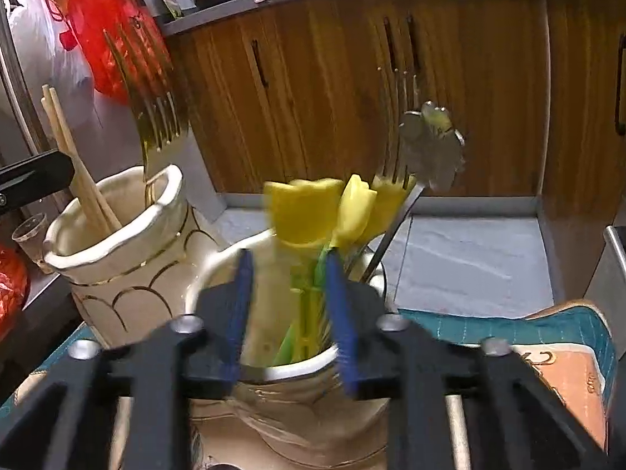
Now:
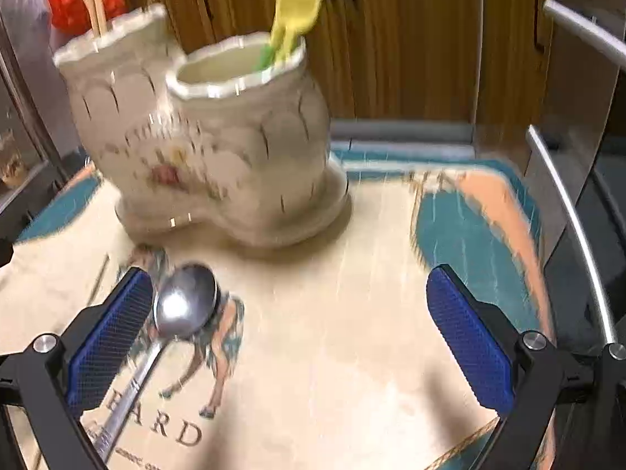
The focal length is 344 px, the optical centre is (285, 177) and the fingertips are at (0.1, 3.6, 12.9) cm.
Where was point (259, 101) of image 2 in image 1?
[310, 385]
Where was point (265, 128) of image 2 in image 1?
[315, 405]
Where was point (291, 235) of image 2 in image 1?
[344, 459]
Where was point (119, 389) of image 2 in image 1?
out of view
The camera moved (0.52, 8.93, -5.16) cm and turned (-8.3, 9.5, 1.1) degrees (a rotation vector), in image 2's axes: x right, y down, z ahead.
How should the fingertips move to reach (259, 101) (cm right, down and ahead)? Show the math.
Same point in image 1: (310, 385)
Lens distortion: too large to triangulate
Estimated depth ≈ 16.1 cm
Right of the camera = (x - centre x) * depth / focal length = (259 - 285) * 16.1 / 344 = -1.2 cm
Down from the camera = (y - centre y) * depth / focal length = (101 - 177) * 16.1 / 344 = -3.6 cm
Offset = (right, down, depth) - fingertips = (-1.2, -3.6, 16.1) - (0.1, 3.6, 12.9) = (-1.3, -7.2, 3.2) cm
Between the fingers? no
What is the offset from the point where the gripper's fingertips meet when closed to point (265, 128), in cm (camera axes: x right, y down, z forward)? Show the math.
Same point in image 1: (315, 405)
Lens distortion: too large to triangulate
Estimated depth ≈ 16.6 cm
Right of the camera = (x - centre x) * depth / focal length = (265 - 285) * 16.6 / 344 = -1.0 cm
Down from the camera = (y - centre y) * depth / focal length = (128 - 177) * 16.6 / 344 = -2.4 cm
Offset = (right, down, depth) - fingertips = (-1.0, -2.4, 16.6) - (0.1, 3.6, 12.9) = (-1.1, -6.0, 3.7) cm
Between the fingers? no
